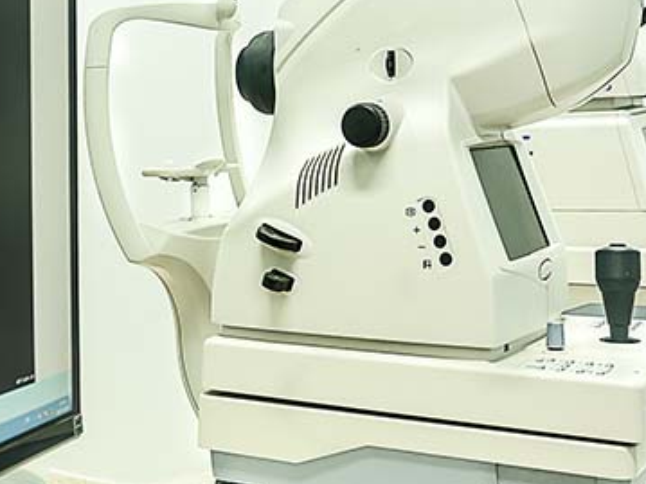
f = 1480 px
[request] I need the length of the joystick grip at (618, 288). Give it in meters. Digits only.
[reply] 0.095
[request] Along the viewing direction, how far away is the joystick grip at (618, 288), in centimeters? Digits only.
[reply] 142.7
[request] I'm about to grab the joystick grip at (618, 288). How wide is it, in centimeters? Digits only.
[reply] 4.0
